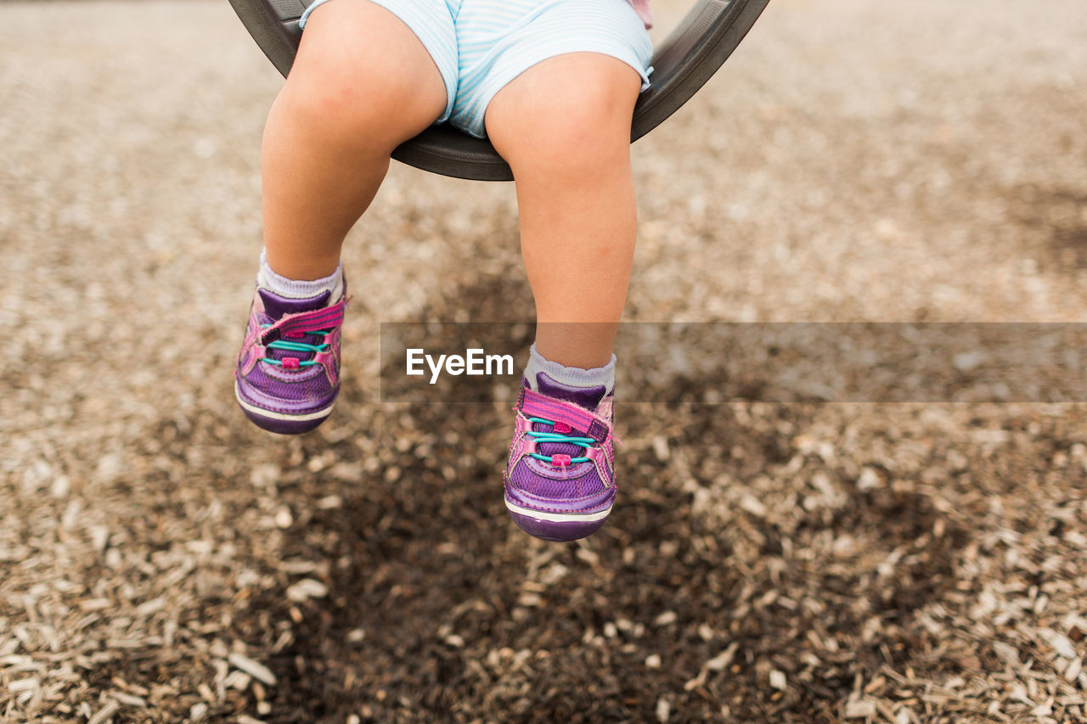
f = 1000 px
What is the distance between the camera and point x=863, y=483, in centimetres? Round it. Around 89 cm.
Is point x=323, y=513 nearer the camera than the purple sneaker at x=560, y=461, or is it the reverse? I'd say the purple sneaker at x=560, y=461.
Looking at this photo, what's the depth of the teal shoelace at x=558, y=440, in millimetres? Approximately 620 mm.
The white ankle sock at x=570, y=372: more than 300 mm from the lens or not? yes
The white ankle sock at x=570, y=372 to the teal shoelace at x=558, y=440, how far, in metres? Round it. Just about 0.04 m.
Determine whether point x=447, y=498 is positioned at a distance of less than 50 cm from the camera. no
